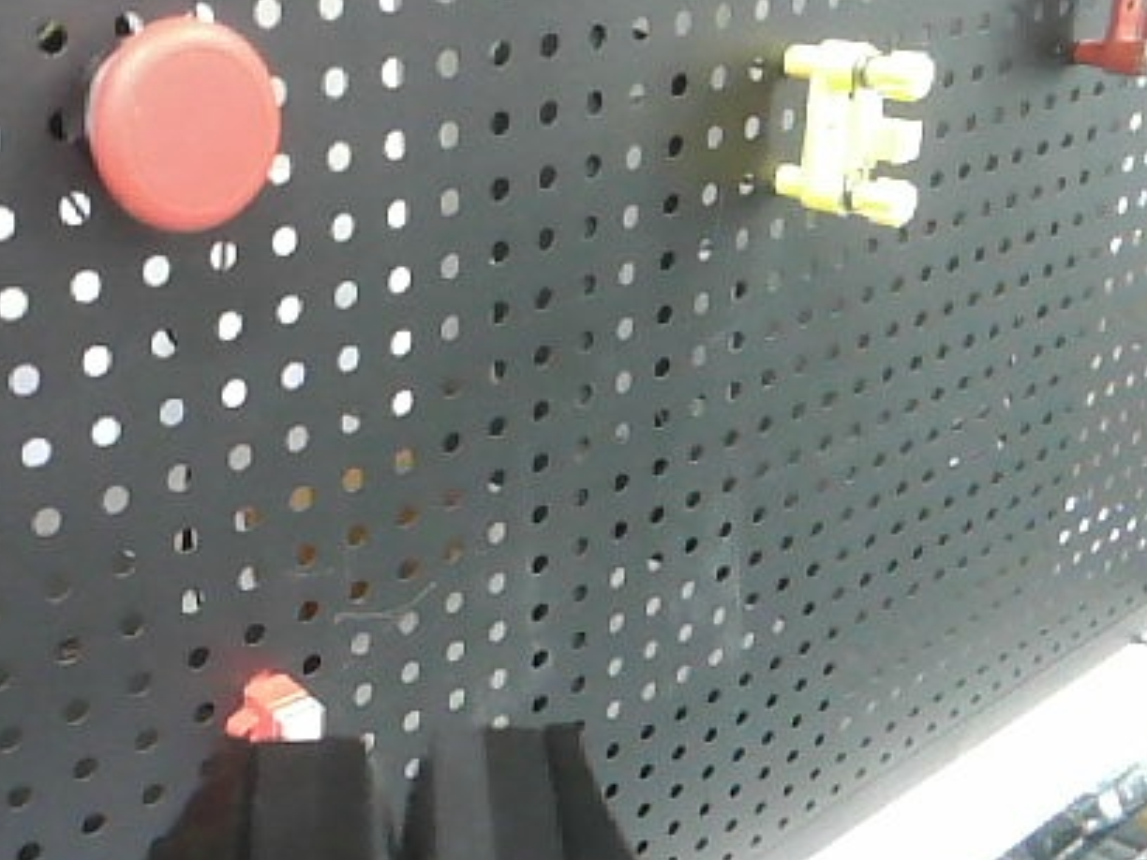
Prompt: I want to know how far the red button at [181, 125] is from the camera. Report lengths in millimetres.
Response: Looks like 252 millimetres.

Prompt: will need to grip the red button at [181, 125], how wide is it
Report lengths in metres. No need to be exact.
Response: 0.04 metres or so.

